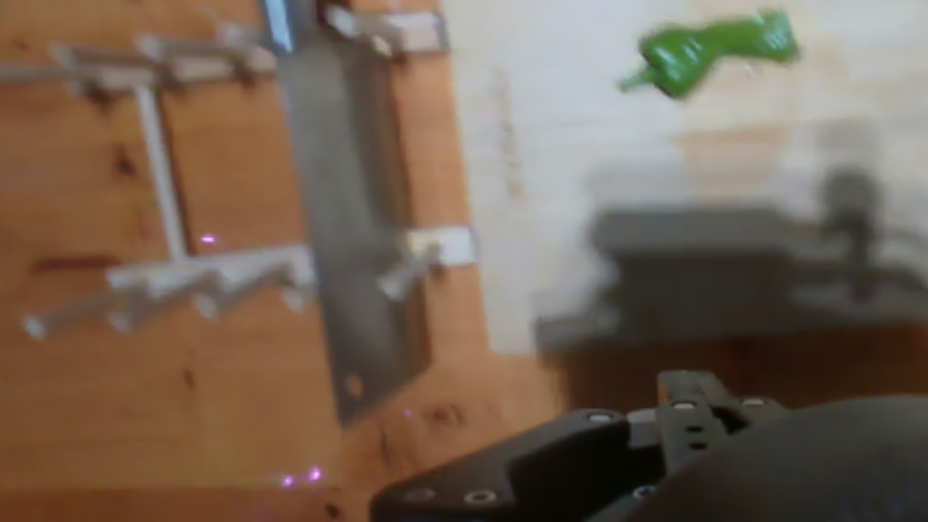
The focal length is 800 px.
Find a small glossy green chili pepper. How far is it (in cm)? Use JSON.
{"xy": [680, 50], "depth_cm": 40.4}
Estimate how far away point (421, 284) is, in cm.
46.5
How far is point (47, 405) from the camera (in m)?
0.494
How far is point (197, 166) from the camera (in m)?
0.466
